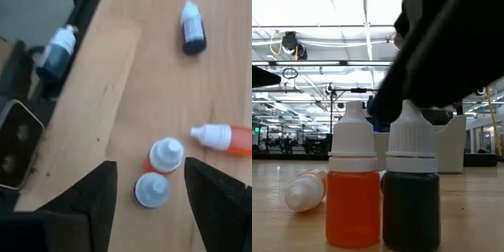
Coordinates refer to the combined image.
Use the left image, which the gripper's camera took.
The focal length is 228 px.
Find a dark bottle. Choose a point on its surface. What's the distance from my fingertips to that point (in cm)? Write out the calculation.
Where the fingertips would meet: pixel (151, 166), depth ~ 10.9 cm
Dark bottle: pixel (56, 52), depth ~ 16.6 cm
Forward = object depth - fingertip depth = 16.6 - 10.9 = 5.7 cm
Right of the fingertips ~ -6.5 cm
Down from the fingertips ~ -7.4 cm
Straight-line distance = sqrt(forward**2 + right**2 + down**2) = sqrt(5.7**2 + (-6.5)**2 + (-7.4)**2) = 11.4 cm
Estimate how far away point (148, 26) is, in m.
0.196
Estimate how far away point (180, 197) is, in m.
0.148
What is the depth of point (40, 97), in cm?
16.7
